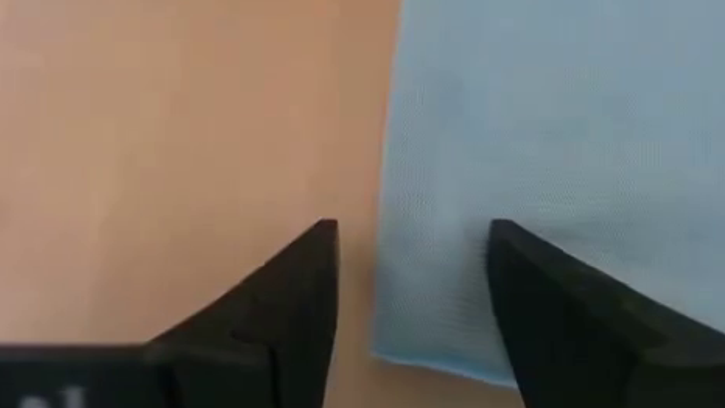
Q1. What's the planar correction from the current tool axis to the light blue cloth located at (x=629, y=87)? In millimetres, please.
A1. right by 47 and up by 35

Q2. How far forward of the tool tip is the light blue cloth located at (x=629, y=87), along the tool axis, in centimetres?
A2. 1.2

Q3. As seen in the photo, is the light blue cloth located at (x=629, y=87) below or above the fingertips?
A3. above

